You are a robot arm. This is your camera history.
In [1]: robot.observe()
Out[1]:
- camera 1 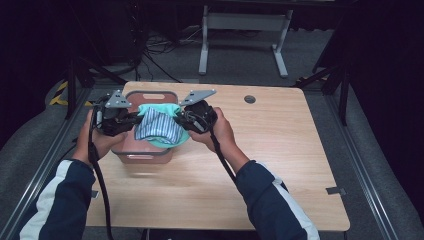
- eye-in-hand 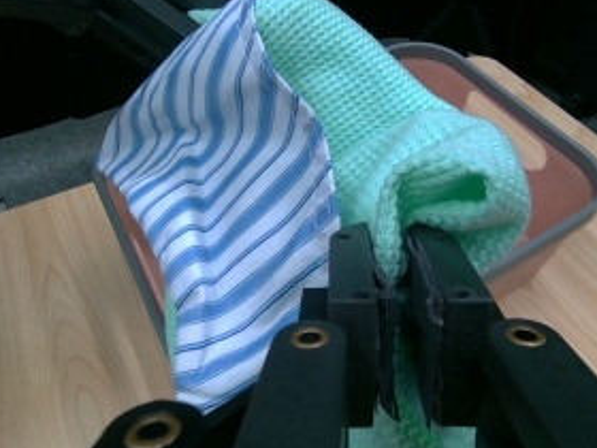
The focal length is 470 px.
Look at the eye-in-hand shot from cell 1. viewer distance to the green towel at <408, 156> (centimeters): 9.5
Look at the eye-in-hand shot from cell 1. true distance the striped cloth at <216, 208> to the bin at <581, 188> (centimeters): 24.8
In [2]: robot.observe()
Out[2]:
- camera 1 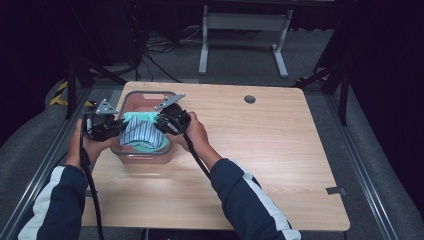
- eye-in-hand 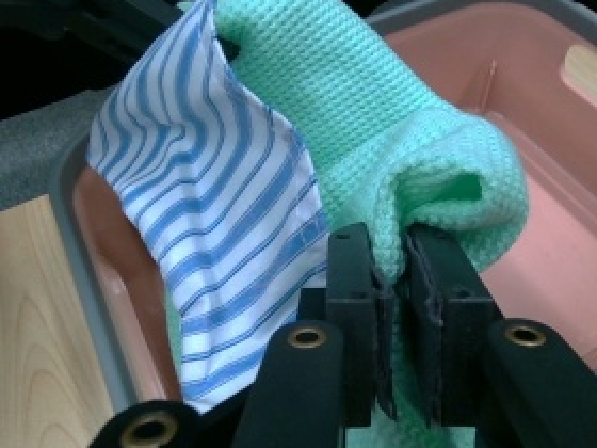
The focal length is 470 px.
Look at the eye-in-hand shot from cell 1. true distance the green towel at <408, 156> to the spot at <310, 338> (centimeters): 4.6
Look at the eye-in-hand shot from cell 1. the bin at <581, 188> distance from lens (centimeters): 27.9
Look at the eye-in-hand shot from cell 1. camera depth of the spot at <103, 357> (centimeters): 30.1
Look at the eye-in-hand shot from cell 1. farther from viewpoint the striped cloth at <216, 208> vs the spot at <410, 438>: striped cloth at <216, 208>
